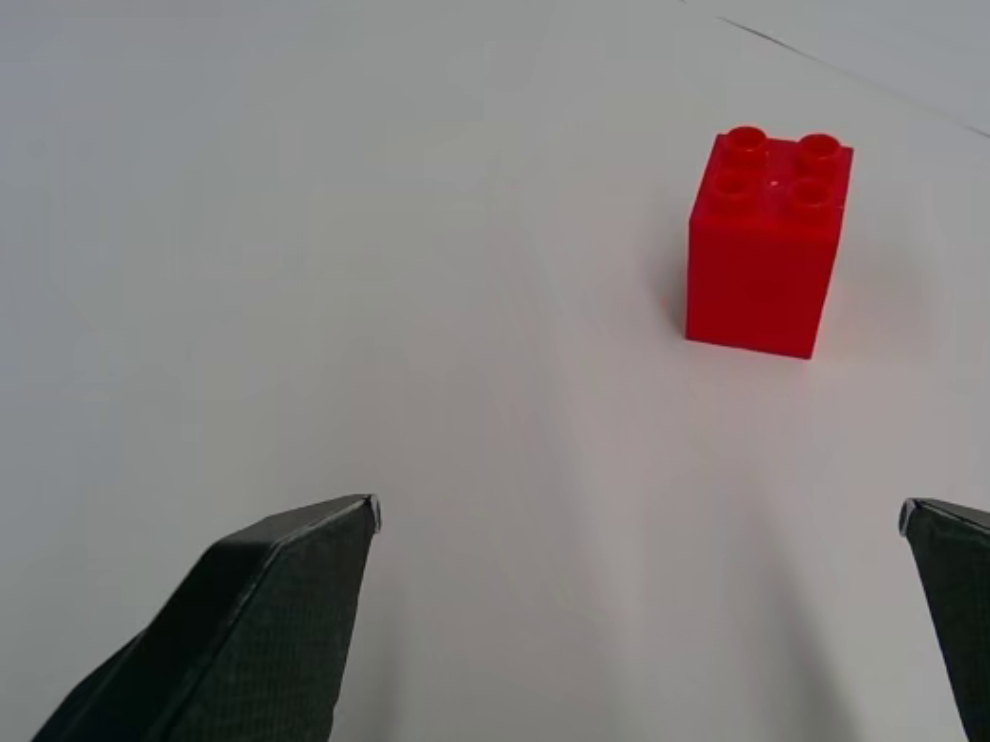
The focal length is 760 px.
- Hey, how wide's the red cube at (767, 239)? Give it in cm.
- 3.0 cm.
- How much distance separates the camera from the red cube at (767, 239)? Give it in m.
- 0.154 m.
